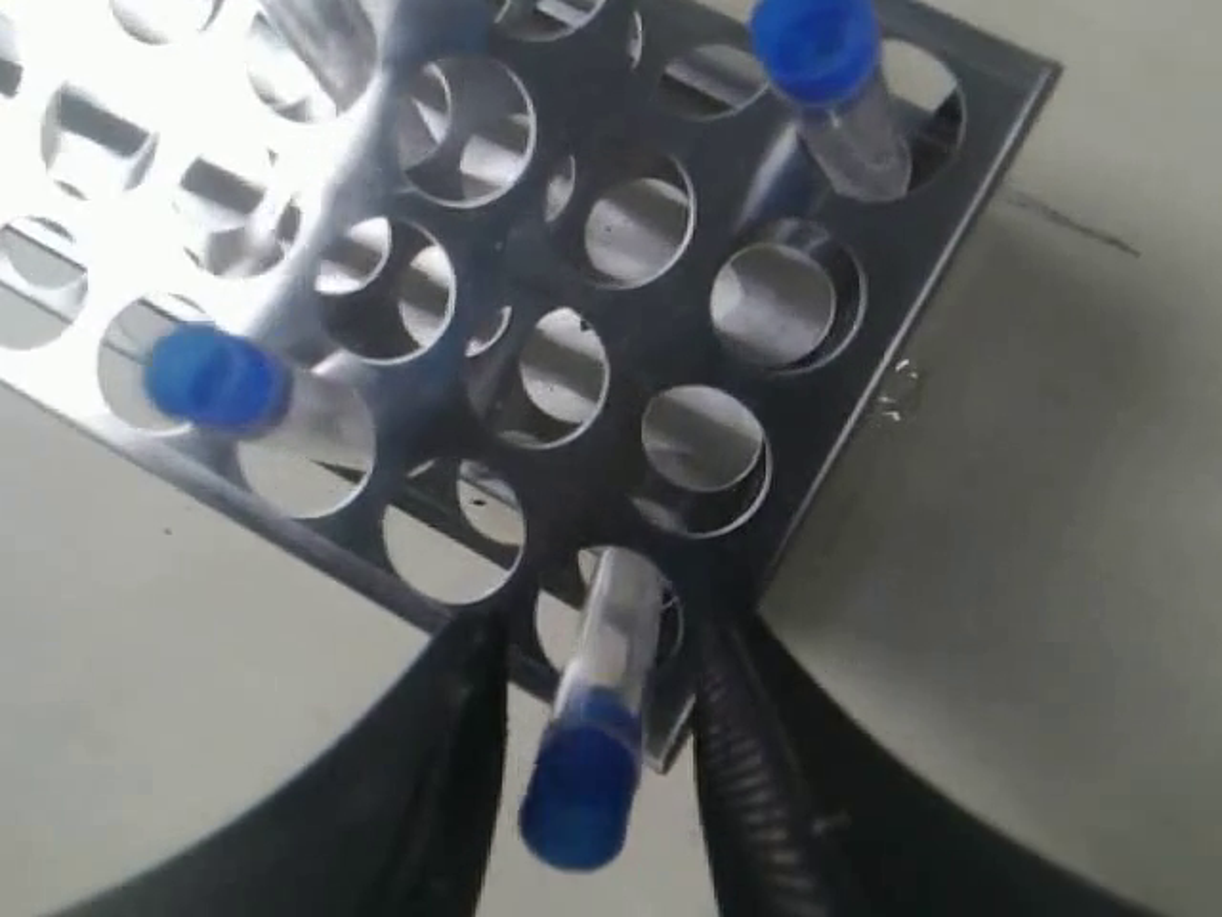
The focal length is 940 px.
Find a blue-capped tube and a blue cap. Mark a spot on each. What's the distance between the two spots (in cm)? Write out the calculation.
Blue-capped tube: at (575, 812), depth ≈ 9.0 cm
Blue cap: at (816, 46), depth ≈ 9.7 cm
Difference across the image ≈ 7.9 cm
Depth difference = 9.7 - 9.0 = 0.7 cm
Total distance = sqrt(difference across the image^2 + depth difference^2) = sqrt(7.9^2 + 0.7^2) = 7.9 cm
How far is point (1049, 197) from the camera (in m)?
0.202
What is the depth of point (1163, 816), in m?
0.202
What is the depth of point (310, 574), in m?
0.233
